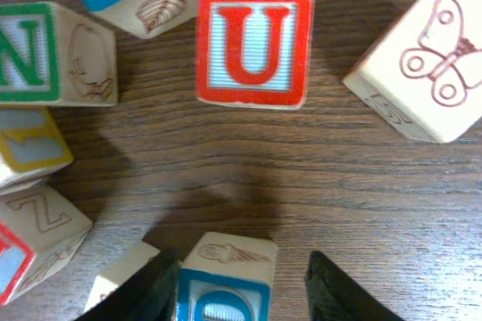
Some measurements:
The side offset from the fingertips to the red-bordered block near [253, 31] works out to 0.4 cm right.
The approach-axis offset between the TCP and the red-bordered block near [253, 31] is 1.2 cm.
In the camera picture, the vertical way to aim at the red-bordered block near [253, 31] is up.
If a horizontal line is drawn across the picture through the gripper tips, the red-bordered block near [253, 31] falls above it.
